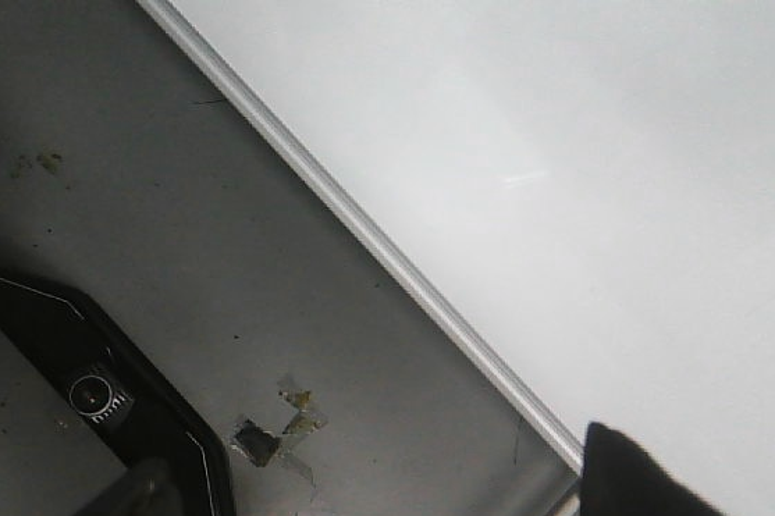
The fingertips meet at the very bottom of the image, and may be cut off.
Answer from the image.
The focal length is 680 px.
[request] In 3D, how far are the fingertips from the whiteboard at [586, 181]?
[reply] ~24.3 centimeters
